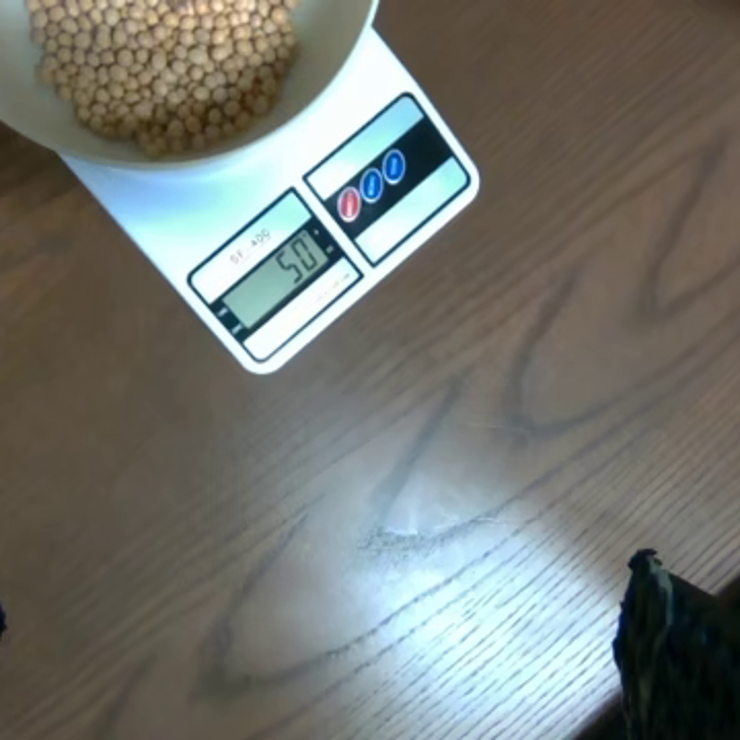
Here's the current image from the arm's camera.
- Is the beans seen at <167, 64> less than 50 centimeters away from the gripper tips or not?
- Yes
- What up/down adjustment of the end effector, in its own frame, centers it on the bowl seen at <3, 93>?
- 5.6 centimeters up
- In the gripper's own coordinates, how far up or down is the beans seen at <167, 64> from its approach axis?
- 6.4 centimeters up
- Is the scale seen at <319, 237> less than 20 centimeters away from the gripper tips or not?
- No
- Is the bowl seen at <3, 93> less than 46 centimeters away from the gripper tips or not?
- Yes
